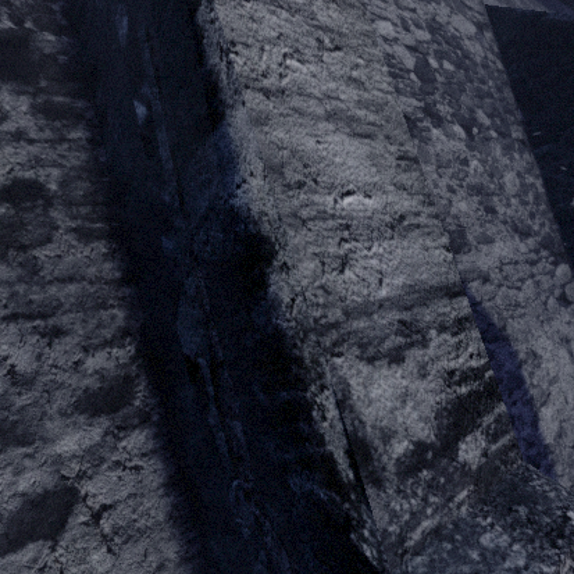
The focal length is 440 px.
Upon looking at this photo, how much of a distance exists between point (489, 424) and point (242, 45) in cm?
120

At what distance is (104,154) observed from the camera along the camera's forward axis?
1956 millimetres

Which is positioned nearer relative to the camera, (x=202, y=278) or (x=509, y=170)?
(x=202, y=278)

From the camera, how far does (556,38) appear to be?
4.23 metres

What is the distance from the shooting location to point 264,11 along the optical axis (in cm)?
124

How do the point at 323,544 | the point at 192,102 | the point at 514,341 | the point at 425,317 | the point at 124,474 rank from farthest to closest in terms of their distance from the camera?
the point at 514,341
the point at 124,474
the point at 192,102
the point at 425,317
the point at 323,544

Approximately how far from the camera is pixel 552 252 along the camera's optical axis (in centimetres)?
413

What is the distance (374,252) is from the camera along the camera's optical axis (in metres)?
1.17

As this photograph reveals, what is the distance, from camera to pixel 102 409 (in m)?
1.67

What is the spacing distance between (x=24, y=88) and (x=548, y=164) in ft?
14.9

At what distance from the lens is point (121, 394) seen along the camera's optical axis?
1.72m

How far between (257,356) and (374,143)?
710mm

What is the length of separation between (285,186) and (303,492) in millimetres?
754

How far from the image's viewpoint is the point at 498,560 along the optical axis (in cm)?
92

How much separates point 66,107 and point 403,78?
2515 millimetres

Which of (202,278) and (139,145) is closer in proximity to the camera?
(202,278)

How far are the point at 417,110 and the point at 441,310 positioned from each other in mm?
2682

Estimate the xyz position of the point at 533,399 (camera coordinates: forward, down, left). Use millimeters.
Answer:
(3258, 877, -1917)

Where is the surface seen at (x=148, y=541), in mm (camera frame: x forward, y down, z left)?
(1621, 919, 494)

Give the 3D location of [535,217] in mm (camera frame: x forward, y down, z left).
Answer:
(4127, -670, -2418)

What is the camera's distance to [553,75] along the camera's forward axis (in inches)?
169

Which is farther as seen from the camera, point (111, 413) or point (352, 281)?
point (111, 413)

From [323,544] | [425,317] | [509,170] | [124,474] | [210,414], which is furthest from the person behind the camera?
[509,170]
